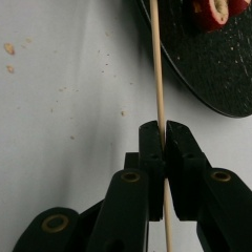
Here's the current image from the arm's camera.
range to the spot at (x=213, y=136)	7 inches.
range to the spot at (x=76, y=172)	4 inches.
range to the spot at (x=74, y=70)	4 inches.
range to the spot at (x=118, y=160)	5 inches.
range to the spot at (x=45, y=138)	4 inches.
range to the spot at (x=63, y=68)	4 inches.
